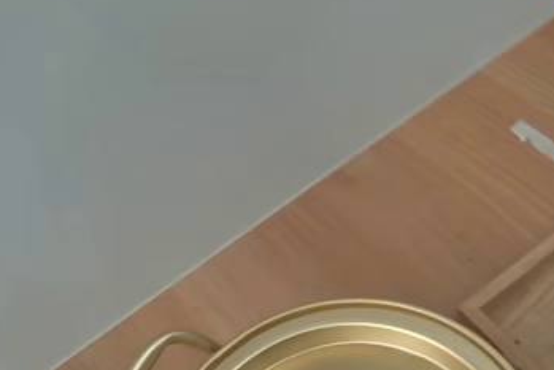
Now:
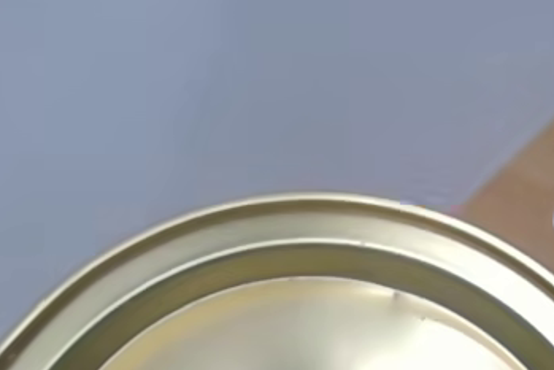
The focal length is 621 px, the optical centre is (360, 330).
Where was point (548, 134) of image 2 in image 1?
[521, 47]
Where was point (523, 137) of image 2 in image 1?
[495, 46]
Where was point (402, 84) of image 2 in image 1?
out of view
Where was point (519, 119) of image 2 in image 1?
[492, 25]
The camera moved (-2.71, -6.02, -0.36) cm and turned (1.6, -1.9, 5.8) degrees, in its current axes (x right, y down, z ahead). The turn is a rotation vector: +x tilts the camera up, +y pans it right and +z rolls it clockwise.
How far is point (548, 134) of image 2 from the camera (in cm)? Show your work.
Match in image 1: (521, 47)
Lens distortion: small
With the camera's turn undone = (521, 47) rotated by (-1.6, 1.9, -5.8) degrees = (512, 50)
Parallax in y = 50 - 134 = -84 px
Pixels from centre = 50 - 330 = -280 px
Depth = (focal length · move down - pixels from centre · move ahead) / parallax = (621 · (-6.02) - (-280) · (-0.36)) / (-84) = (-3738.42 - 100.8) / (-84) = -3839.22 / (-84) = 45.7 cm
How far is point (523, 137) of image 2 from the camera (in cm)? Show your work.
Match in image 1: (495, 46)
Lens distortion: small
With the camera's turn undone = (495, 46) rotated by (-1.6, 1.9, -5.8) degrees = (486, 52)
Parallax in y = 52 - 137 = -85 px
Pixels from centre = 52 - 330 = -278 px
Depth = (focal length · move down - pixels from centre · move ahead) / parallax = (621 · (-6.02) - (-278) · (-0.36)) / (-85) = (-3738.42 - 100.08) / (-85) = -3838.5 / (-85) = 45.2 cm
